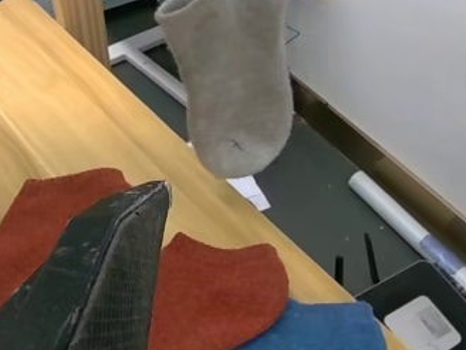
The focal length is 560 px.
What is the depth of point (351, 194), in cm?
127.3
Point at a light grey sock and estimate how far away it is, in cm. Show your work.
Location: (223, 24)
Edge pixels: (179, 69), (282, 48)
Size in pixels = sqrt((282 - 179)**2 + (69 - 48)**2) = 105 px
Physical size ~ 6.5 cm
Distance = focal length * physical size / size in pixels = 560 * 6.5 / 105 = 34.7 cm
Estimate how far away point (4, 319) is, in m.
0.065
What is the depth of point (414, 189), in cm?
122.3
